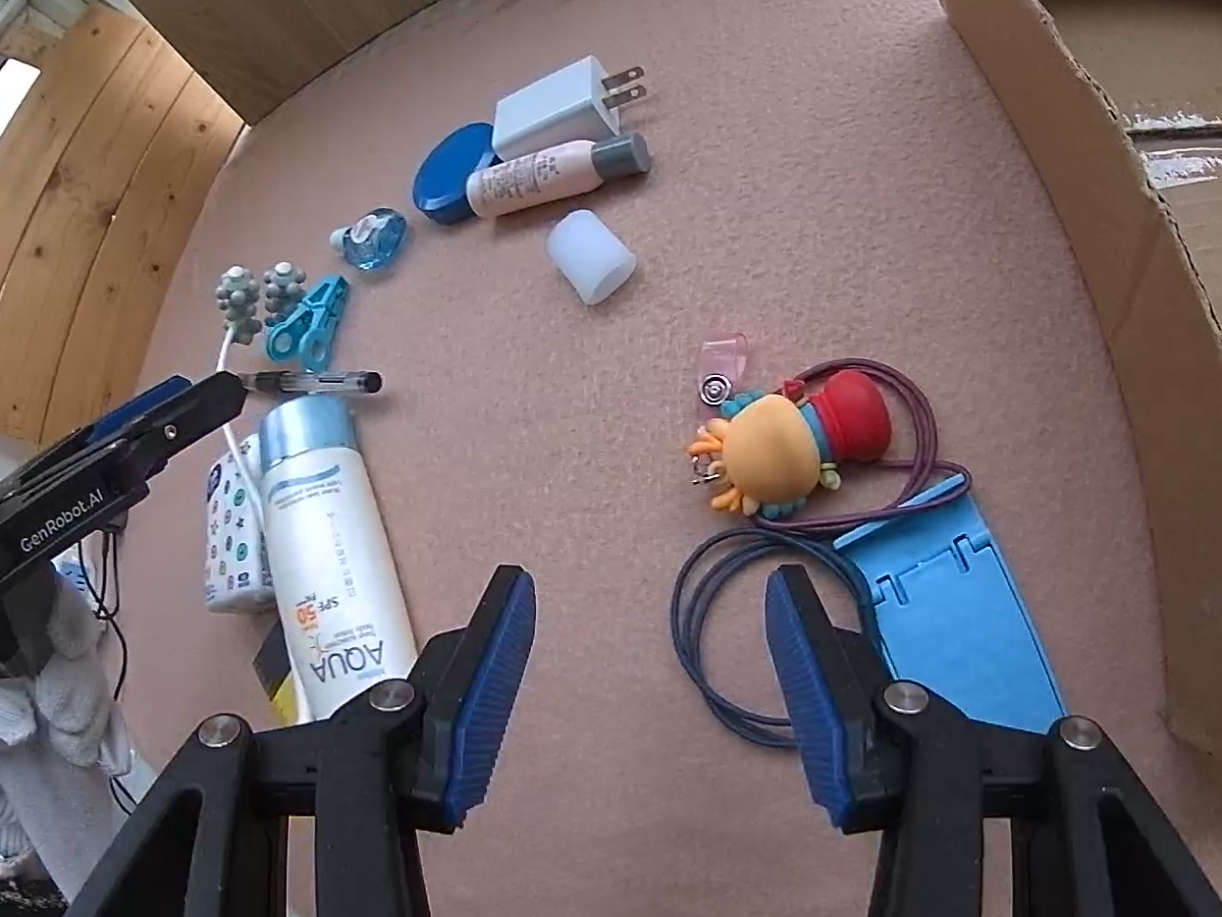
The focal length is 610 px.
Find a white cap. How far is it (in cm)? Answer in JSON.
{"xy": [584, 245], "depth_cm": 18.9}
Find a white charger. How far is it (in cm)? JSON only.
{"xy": [573, 103], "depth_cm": 20.1}
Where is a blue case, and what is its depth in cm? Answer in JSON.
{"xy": [954, 626], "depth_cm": 12.1}
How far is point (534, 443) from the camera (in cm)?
19.1
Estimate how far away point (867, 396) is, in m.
0.138
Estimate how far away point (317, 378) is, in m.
0.238
